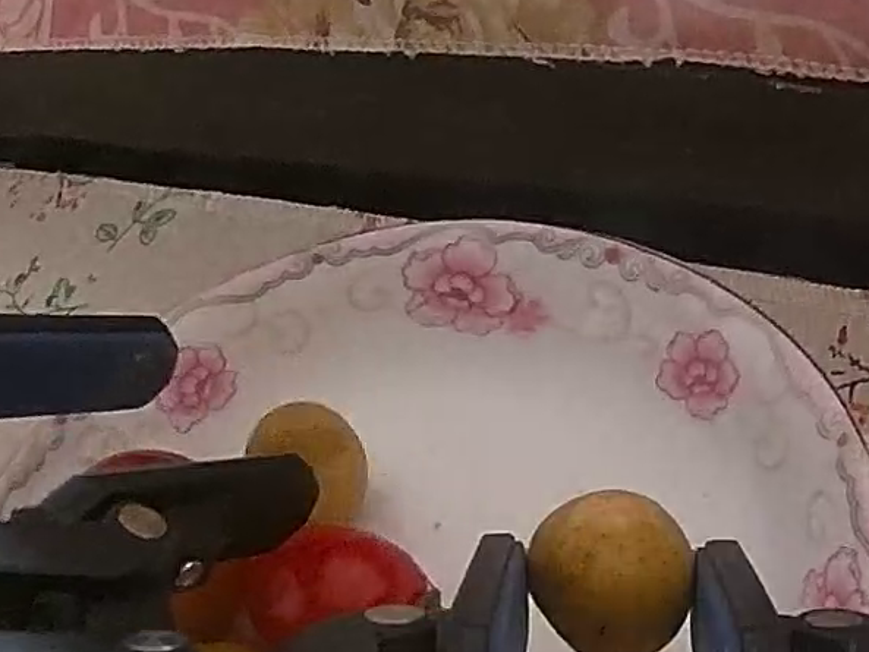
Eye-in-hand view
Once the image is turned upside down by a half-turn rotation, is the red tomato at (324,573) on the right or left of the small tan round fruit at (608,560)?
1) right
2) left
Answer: 1
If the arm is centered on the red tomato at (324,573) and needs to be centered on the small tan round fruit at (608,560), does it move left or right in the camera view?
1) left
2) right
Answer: 2
